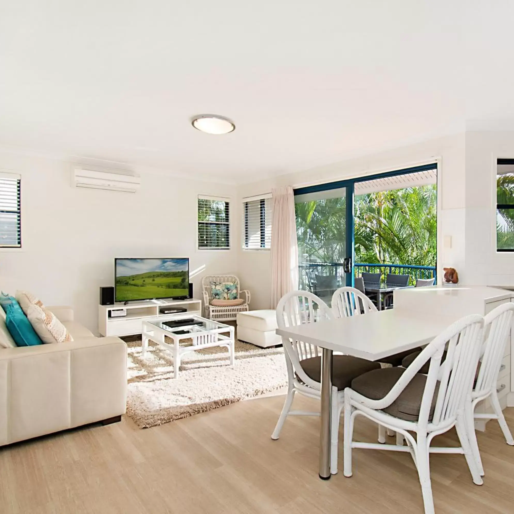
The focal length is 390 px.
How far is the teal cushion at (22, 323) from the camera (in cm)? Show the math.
Edge pixels: (2, 292), (35, 345)
Real size ~ 42.1 cm
Size in pixels = sqrt((35 - 2)**2 + (345 - 292)**2) = 62 px
Depth = focal length * real size / size in pixels = 390 * 42.1 / 62 = 264.8 cm
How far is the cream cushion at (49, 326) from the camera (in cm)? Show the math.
Edge pixels: (32, 304), (61, 342)
Real size ~ 32.9 cm
Size in pixels = sqrt((61 - 32)**2 + (342 - 304)**2) = 48 px
Depth = focal length * real size / size in pixels = 390 * 32.9 / 48 = 267.3 cm
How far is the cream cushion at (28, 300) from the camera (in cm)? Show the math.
Edge pixels: (16, 291), (44, 308)
Real size ~ 25.9 cm
Size in pixels = sqrt((44 - 16)**2 + (308 - 291)**2) = 33 px
Depth = focal length * real size / size in pixels = 390 * 25.9 / 33 = 306.1 cm
